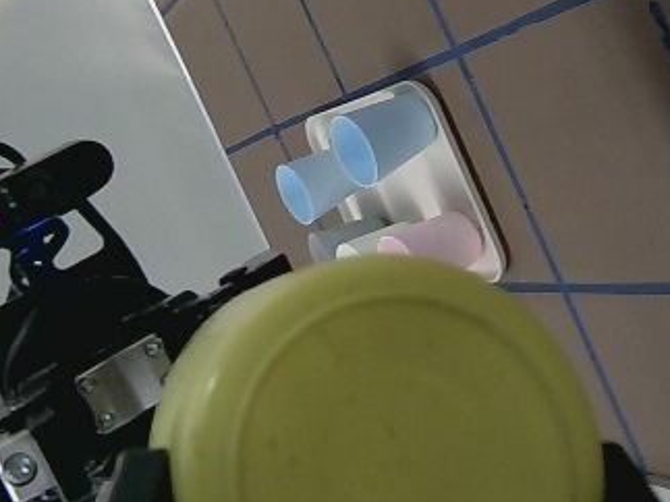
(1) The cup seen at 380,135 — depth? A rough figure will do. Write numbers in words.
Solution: Ninety-two centimetres.
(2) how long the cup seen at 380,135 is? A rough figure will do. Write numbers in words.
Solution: Ten centimetres.
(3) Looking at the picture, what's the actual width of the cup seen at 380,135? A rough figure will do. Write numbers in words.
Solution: Six centimetres.
